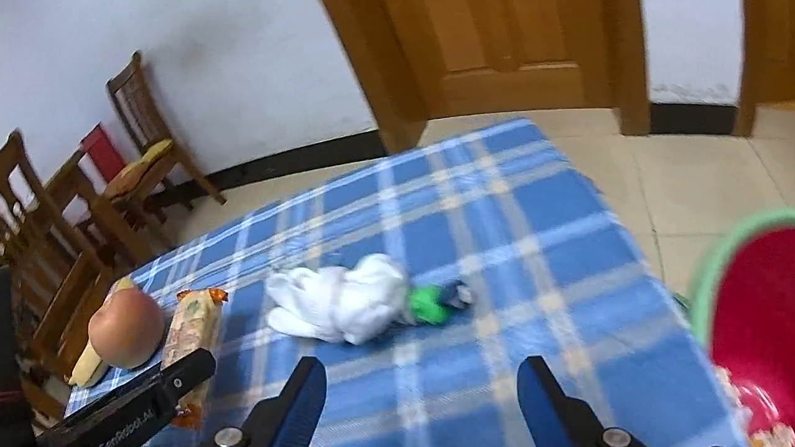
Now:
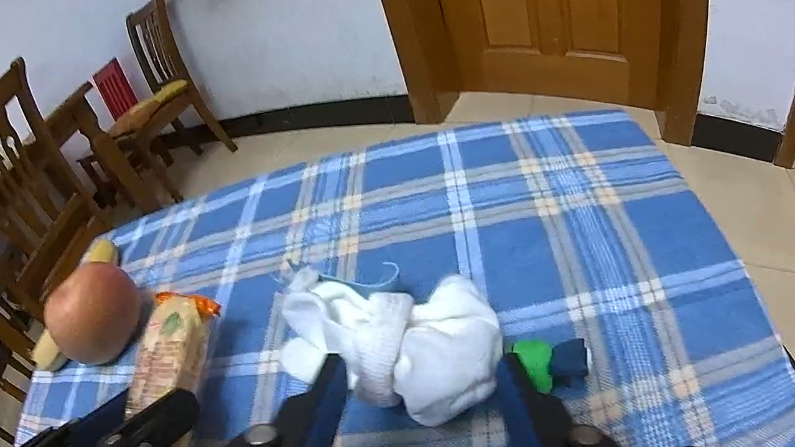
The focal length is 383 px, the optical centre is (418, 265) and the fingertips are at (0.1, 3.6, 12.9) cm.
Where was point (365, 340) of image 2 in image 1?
[315, 294]
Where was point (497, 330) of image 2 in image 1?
[401, 282]
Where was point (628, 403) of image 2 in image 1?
[505, 321]
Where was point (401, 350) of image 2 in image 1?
[334, 296]
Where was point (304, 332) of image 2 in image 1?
[282, 302]
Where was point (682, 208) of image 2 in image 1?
[560, 184]
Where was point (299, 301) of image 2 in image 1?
[276, 279]
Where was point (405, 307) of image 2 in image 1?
[339, 273]
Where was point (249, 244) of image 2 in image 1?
[244, 263]
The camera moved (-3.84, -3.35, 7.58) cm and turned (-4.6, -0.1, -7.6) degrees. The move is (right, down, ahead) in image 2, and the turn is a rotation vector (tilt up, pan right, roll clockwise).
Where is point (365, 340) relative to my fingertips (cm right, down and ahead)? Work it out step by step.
In image 1: (315, 294)
Lens distortion: small
Without the rotation = (315, 294) rotated by (4.6, 0.1, 7.6) degrees = (315, 249)
Shift in y = 249 - 340 = -91 px
Pixels from centre = 249 - 265 = -16 px
Depth = (focal length × move down - pixels from centre × move ahead) / shift = (383 × (-3.35) - (-16) × 7.58) / (-91) = (-1283.05 - (-121.28)) / (-91) = -1161.77 / (-91) = 12.8 cm
Right of the camera = (x - centre x) × depth / focal length = (365 - 418) × 12.8 / 383 = -1.8 cm
Down from the camera = (y - centre y) × depth / focal length = (340 - 265) × 12.8 / 383 = 2.5 cm
From the fingertips = (right, down, depth) - fingertips = (-1.8, 2.5, 12.8) - (0.1, 3.6, 12.9) = (-1.9, -1.1, -0.1) cm
Between the fingers? maybe
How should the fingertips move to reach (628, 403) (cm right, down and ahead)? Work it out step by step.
In image 1: (505, 321)
Lens distortion: too large to triangulate
Depth ≈ 12.6 cm
Right of the camera ≈ 8.2 cm
Down from the camera ≈ 5.3 cm
From the fingertips = (right, down, depth) - fingertips = (8.2, 5.3, 12.6) - (0.1, 3.6, 12.9) = (8.1, 1.7, -0.3) cm
Between the fingers? no
